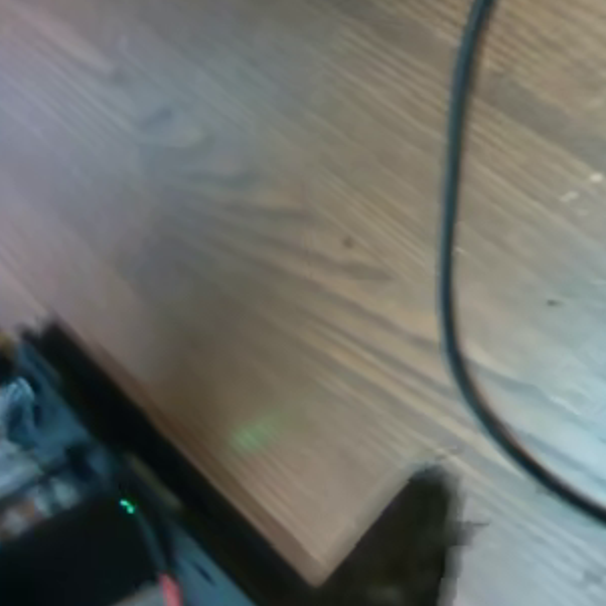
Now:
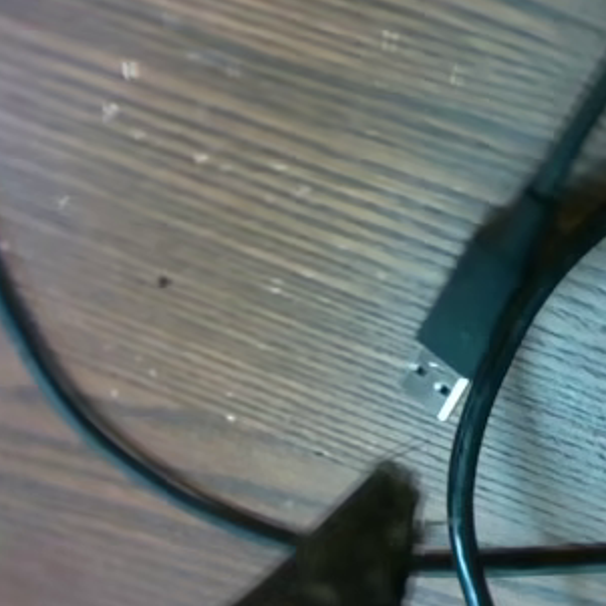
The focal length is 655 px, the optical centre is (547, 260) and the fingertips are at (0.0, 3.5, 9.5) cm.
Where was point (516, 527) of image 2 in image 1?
out of view
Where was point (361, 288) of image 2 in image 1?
out of view
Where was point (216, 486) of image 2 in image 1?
[526, 441]
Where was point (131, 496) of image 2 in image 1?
[462, 430]
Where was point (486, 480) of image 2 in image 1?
out of view
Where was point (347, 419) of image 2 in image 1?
out of view
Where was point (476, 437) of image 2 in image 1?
out of view
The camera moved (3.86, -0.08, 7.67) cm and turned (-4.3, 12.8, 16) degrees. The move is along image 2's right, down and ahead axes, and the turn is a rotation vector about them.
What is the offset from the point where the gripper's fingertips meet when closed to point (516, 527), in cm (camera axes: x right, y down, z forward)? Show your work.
Same point in image 1: out of view, so can't triangulate
Depth ≈ 14.8 cm
Right of the camera = (x - centre x) * depth / focal length = (516 - 547) * 14.8 / 655 = -0.7 cm
Down from the camera = (y - centre y) * depth / focal length = (527 - 260) * 14.8 / 655 = 6.0 cm
From the fingertips = (right, down, depth) - fingertips = (-0.7, 6.0, 14.8) - (0.0, 3.5, 9.5) = (-0.7, 2.5, 5.3) cm
Between the fingers? no
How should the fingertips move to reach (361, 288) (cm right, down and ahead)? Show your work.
Same point in image 1: out of view, so can't triangulate
Depth ≈ 12.9 cm
Right of the camera = (x - centre x) * depth / focal length = (361 - 547) * 12.9 / 655 = -3.7 cm
Down from the camera = (y - centre y) * depth / focal length = (288 - 260) * 12.9 / 655 = 0.6 cm
From the fingertips = (right, down, depth) - fingertips = (-3.7, 0.6, 12.9) - (0.0, 3.5, 9.5) = (-3.7, -2.9, 3.4) cm
Between the fingers? no
